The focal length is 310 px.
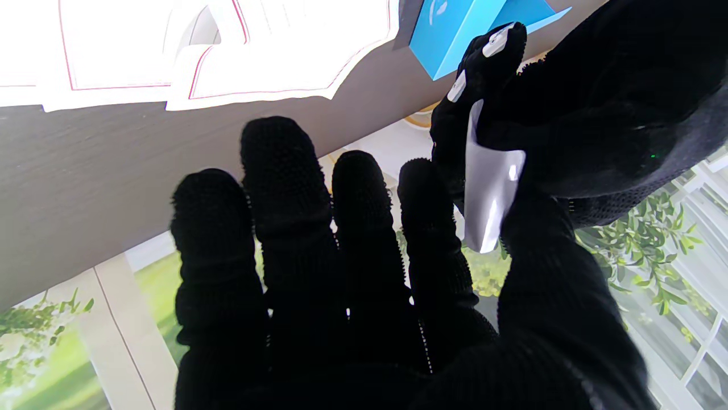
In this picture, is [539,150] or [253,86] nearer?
[539,150]

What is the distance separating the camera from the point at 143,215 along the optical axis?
0.39 meters

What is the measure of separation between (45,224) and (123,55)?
0.22 meters

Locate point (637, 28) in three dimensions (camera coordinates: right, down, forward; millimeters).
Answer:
(95, -62, 109)

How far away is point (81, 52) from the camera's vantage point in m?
0.18

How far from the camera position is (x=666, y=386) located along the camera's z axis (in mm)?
439

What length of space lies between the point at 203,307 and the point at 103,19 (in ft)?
0.63

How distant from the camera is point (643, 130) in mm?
90

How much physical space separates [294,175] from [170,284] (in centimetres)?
45.9

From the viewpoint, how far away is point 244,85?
286 millimetres

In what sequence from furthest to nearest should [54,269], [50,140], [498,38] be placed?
[54,269] → [50,140] → [498,38]

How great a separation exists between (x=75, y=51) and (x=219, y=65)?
88 mm

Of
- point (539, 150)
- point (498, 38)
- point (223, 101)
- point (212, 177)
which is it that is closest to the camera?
point (212, 177)

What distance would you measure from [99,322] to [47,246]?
0.457 ft

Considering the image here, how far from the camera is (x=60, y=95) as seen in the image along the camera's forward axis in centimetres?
19.6

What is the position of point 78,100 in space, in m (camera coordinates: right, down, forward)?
(-0.197, -0.068, 0.206)

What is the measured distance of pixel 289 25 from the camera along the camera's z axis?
204 mm

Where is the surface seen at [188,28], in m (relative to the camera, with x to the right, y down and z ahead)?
(-0.122, -0.115, 0.205)

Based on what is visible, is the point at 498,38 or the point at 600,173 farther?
the point at 498,38

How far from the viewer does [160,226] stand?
0.44 m

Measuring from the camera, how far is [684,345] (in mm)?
460

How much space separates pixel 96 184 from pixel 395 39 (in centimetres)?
34.7

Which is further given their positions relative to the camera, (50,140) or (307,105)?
(307,105)
